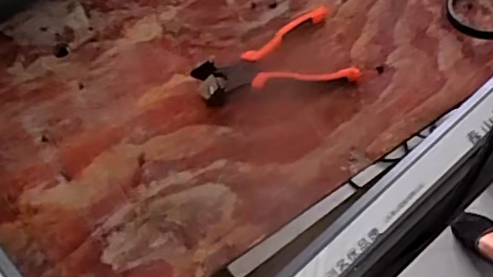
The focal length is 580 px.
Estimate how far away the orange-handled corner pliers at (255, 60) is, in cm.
62.1
